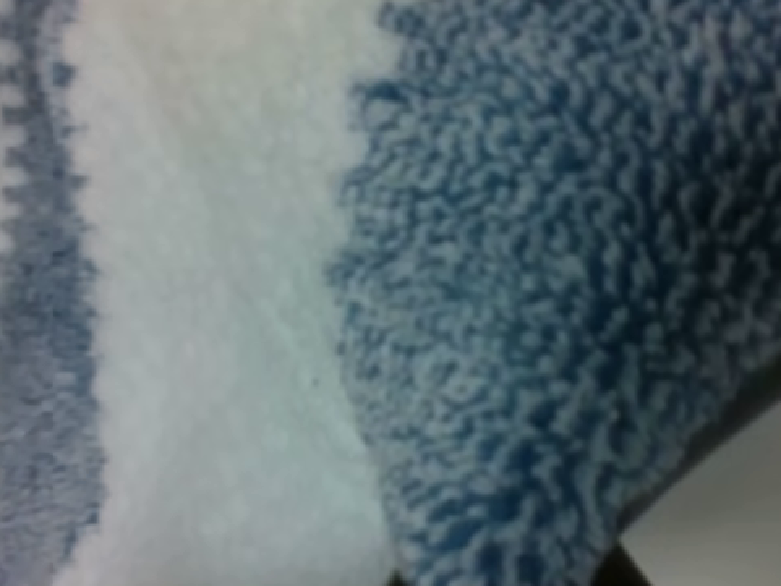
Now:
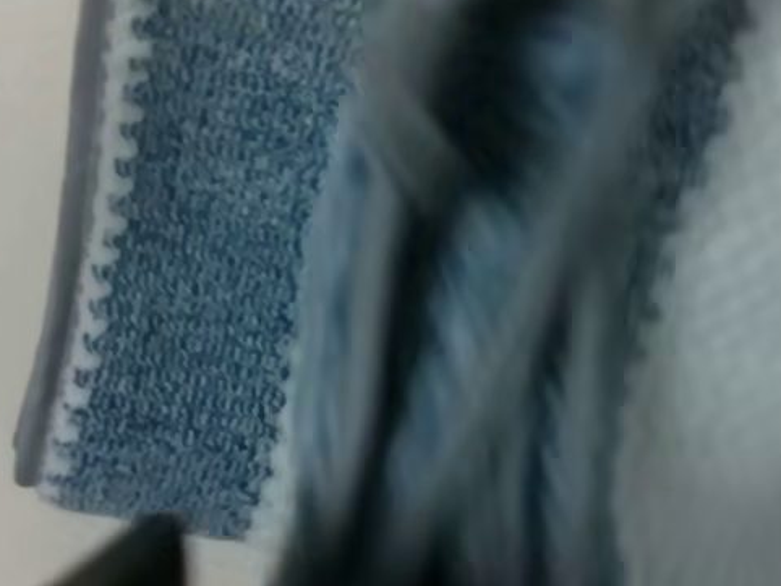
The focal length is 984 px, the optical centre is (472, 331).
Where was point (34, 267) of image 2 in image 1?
out of view
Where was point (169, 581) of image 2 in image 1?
on the gripper
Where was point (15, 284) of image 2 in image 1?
out of view
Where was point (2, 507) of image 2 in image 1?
out of view
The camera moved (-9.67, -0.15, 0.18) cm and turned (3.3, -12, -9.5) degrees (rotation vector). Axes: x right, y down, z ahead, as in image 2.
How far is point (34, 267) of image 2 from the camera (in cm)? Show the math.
Match in image 1: out of view, so can't triangulate
Depth by eye ≈ 25.0 cm
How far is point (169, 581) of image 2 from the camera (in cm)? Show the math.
Match in image 1: it moves with the camera, so can't triangulate
Depth by eye ≈ 11.0 cm
